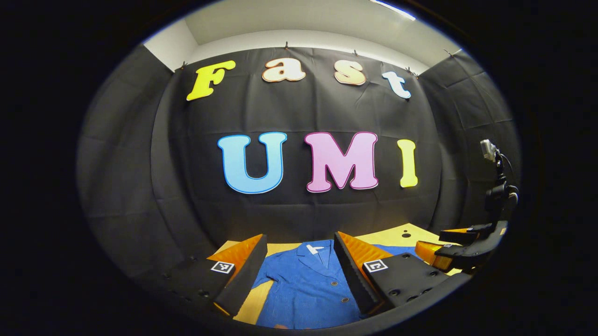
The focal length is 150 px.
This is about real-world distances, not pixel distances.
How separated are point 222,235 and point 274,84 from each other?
96.6cm

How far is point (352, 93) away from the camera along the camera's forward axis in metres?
0.643

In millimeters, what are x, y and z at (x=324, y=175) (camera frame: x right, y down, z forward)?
(119, 20, 658)

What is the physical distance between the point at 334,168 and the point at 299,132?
243mm

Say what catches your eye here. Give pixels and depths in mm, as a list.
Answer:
- table (397, 233): 630 mm

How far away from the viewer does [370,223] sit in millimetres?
678

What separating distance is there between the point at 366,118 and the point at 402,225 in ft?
2.419

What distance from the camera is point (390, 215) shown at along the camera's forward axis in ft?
2.215

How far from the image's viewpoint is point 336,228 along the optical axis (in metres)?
0.688

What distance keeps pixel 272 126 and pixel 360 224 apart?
0.703 m

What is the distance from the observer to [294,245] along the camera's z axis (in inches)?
27.07

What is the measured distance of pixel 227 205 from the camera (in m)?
0.667

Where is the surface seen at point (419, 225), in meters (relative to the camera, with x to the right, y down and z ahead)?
(0.815, 0.414, 0.689)

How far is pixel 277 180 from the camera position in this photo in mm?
656

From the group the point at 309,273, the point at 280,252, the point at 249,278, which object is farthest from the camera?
the point at 280,252

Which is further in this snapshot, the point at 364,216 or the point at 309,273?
the point at 364,216

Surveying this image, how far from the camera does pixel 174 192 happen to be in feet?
2.000
